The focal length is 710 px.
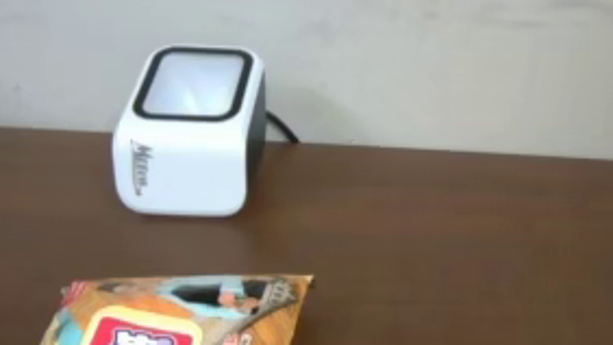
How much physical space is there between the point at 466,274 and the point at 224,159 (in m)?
0.181

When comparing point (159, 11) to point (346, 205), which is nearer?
point (346, 205)

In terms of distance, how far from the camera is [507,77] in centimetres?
58.5

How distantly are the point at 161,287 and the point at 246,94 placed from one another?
200 millimetres

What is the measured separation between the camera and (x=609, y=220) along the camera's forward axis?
0.493 meters

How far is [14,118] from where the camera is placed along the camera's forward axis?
0.686 meters

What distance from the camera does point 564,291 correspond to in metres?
0.414

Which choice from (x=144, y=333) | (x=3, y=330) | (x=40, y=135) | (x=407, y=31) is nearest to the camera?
(x=144, y=333)

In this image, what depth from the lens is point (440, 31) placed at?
0.580 m

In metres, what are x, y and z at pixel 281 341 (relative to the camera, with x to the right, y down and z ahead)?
(-0.011, 0.083, 0.346)

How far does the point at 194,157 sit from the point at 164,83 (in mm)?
79

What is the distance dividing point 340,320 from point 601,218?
227mm

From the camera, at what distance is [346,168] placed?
589 mm

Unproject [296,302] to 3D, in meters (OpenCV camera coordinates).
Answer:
(-0.004, 0.068, 0.369)

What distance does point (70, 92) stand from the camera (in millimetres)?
665

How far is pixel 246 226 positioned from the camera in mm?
505

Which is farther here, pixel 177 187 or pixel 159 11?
pixel 159 11

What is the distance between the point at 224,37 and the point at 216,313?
1.045 feet

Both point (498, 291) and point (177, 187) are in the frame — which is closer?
point (498, 291)

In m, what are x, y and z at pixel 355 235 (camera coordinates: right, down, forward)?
(0.035, 0.044, 0.487)

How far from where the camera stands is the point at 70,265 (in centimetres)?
46.6

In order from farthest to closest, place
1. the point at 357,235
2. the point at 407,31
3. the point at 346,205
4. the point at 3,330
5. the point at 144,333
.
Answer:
the point at 407,31, the point at 346,205, the point at 357,235, the point at 3,330, the point at 144,333

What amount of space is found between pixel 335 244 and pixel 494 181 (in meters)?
0.161
